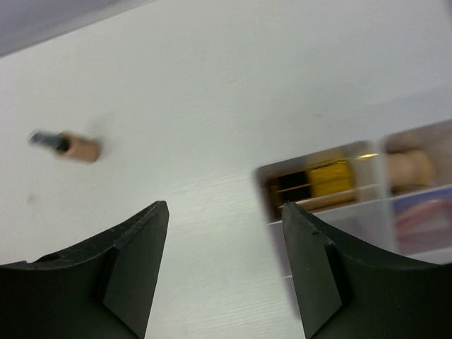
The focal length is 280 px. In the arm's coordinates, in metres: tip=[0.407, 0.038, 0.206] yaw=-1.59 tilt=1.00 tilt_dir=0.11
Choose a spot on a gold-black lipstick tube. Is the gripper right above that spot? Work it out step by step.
Gold-black lipstick tube: at (317, 180)
Spot straight below the gripper: (260, 206)
Offset right in the picture ≈ 0.065 m
Offset up in the picture ≈ 0.026 m
Picture right, in the arm's axes = (cos(yaw), sin(yaw)) = (cos(-1.59), sin(-1.59)) = (-0.019, -1.000)
Picture up, in the arm's axes = (-sin(yaw), cos(yaw)) = (1.000, -0.019)
Move = offset right × picture right + offset up × picture up = 0.065 × (-0.019, -1.000) + 0.026 × (1.000, -0.019) = (0.025, -0.065) m
Goal = tip + move = (0.407, 0.038) + (0.025, -0.065) = (0.432, -0.027) m
Distance to move = √(0.025² + (-0.065)²) = 0.070 m
Lined up (within 0.02 m)? 0.070 ≥ 0.02, so no
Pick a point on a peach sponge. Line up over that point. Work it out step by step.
Peach sponge: at (410, 168)
Spot straight below the gripper: (260, 206)
Offset right in the picture ≈ 0.148 m
Offset up in the picture ≈ 0.034 m
Picture right, in the arm's axes = (cos(yaw), sin(yaw)) = (cos(-1.59), sin(-1.59)) = (-0.019, -1.000)
Picture up, in the arm's axes = (-sin(yaw), cos(yaw)) = (1.000, -0.019)
Move = offset right × picture right + offset up × picture up = 0.148 × (-0.019, -1.000) + 0.034 × (1.000, -0.019) = (0.031, -0.149) m
Goal = tip + move = (0.407, 0.038) + (0.031, -0.149) = (0.438, -0.111) m
Distance to move = √(0.031² + (-0.149)²) = 0.152 m
Lined up to begin with (within 0.02 m)? 0.152 ≥ 0.02, so no
